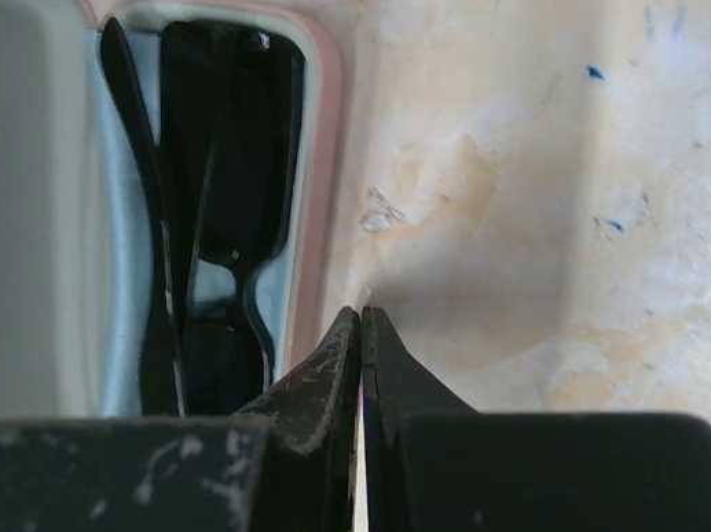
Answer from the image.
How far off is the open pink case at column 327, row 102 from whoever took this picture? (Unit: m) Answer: 0.134 m
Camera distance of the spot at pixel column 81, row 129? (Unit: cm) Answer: 15.2 cm
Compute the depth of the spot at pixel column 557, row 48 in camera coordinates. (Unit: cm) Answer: 11.6 cm
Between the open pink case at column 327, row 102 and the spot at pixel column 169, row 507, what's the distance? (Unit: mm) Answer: 117 mm
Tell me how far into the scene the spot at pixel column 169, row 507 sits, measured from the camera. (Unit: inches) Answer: 1.2 in
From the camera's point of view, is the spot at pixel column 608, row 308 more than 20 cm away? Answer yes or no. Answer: No
